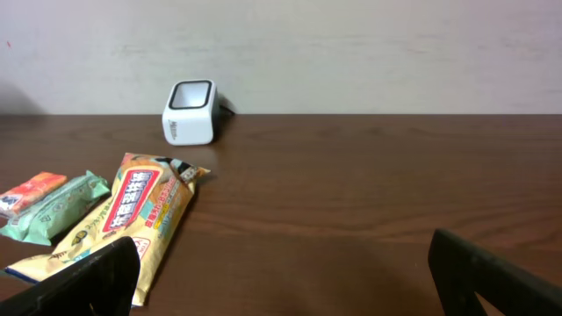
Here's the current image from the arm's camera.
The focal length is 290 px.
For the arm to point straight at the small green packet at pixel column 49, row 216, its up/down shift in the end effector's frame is 12.4 cm down.
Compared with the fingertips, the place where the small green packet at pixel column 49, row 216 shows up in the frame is higher.
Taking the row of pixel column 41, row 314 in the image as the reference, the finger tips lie above it.
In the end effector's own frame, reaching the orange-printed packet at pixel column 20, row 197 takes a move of 33.1 cm to the left, 12.7 cm down and 23.2 cm forward.
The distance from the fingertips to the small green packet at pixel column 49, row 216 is 34.6 cm.
